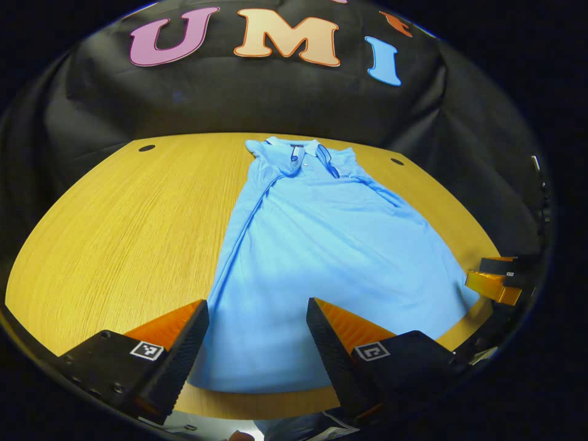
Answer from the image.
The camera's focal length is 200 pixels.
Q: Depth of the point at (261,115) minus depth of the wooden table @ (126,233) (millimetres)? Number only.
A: 347
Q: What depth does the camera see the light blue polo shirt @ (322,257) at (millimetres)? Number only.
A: 237
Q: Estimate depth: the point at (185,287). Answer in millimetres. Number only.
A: 174
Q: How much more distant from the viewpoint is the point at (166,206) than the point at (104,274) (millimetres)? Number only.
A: 115
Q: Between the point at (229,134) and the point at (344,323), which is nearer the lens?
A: point at (344,323)
